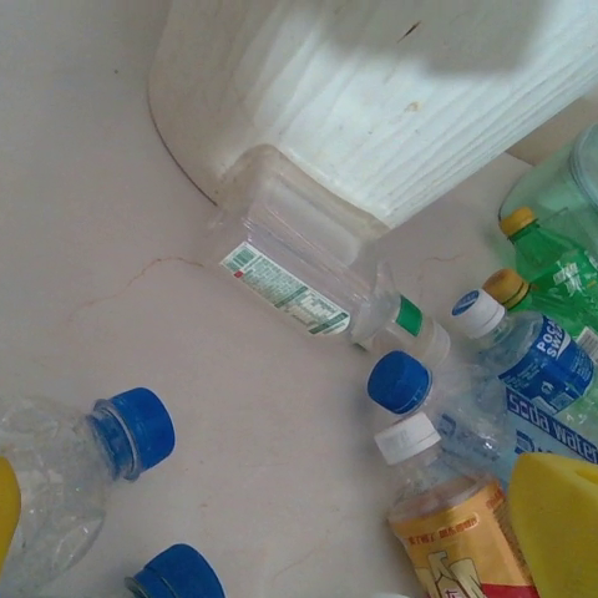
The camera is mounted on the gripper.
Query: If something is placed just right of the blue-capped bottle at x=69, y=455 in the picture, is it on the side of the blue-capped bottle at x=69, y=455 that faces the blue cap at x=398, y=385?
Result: Yes.
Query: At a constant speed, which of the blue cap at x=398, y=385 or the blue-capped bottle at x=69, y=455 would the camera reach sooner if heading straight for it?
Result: The blue-capped bottle.
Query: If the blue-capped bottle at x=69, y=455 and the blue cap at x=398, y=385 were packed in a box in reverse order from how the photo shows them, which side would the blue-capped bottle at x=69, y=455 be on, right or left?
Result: Right.
